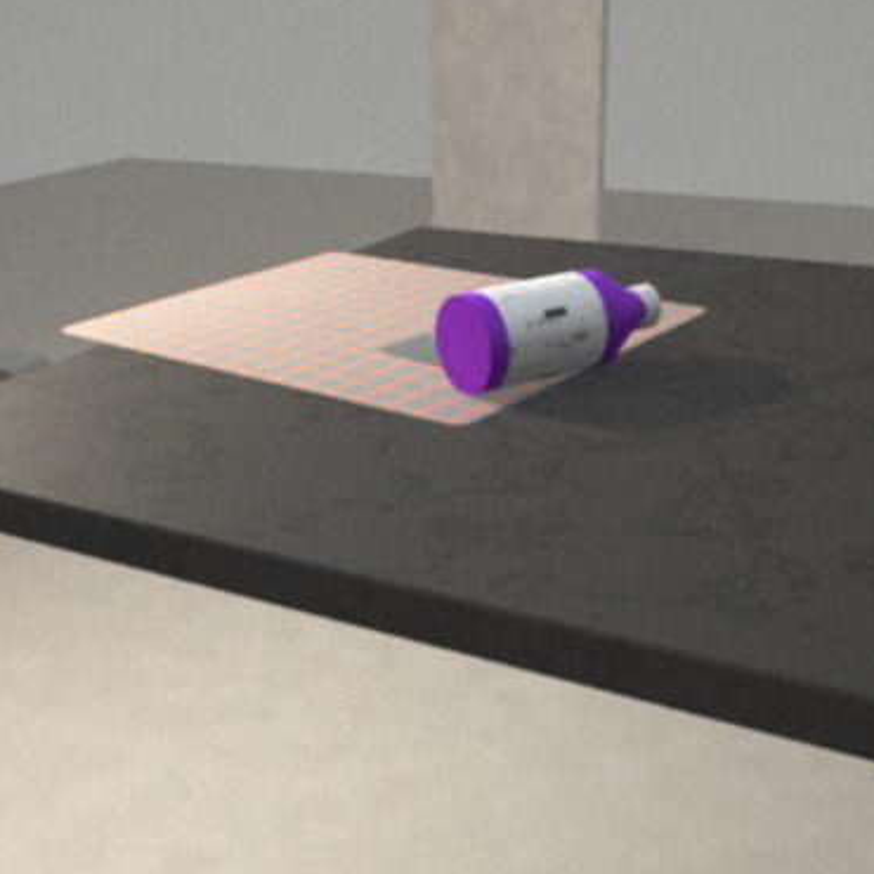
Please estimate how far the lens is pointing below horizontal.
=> 20°.
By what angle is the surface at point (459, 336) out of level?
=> 90°.
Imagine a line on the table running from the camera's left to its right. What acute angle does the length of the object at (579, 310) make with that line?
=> 33°.
